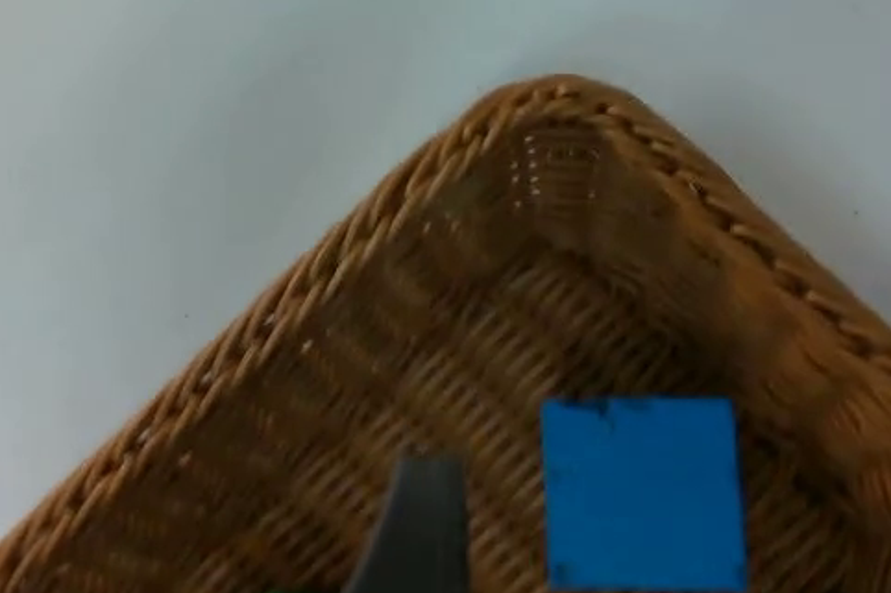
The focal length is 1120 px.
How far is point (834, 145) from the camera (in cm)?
36.8
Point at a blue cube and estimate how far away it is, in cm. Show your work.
Pixel: (642, 470)
Endpoints: (546, 495), (740, 495)
Apparent span = 740 - 546 = 194 px
True span ≈ 4.9 cm
Depth = focal length × true span / apparent span = 1120 × 4.9 / 194 = 28.3 cm
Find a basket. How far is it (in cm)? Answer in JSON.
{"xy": [555, 248], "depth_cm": 36.6}
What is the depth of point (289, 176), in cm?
39.9
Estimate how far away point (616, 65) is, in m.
0.387
